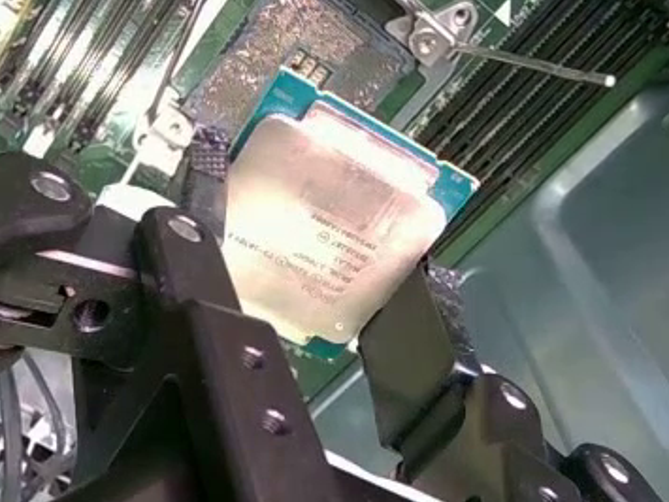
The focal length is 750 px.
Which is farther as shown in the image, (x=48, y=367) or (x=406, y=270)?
(x=48, y=367)

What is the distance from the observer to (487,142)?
261 millimetres

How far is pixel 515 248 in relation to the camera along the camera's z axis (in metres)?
0.267

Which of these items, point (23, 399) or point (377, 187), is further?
point (23, 399)

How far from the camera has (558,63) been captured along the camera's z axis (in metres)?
0.248

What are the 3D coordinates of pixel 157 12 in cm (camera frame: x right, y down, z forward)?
(-5.4, -7.3, 22.8)

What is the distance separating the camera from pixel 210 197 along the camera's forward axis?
129mm

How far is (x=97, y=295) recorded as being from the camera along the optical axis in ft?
0.344

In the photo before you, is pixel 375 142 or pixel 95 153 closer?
pixel 375 142

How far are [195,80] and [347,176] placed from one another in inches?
4.52

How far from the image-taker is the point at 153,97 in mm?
242

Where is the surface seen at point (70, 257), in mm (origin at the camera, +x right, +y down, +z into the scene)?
(-37, 1, 101)

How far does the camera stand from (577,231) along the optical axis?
0.250 meters

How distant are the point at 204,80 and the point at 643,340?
0.149 meters

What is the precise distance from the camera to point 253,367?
0.087 metres

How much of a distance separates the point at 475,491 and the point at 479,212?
0.581ft

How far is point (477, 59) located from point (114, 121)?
4.71 inches

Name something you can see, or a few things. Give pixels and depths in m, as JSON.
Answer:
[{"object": "cpu", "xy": [334, 233], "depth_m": 0.148}]
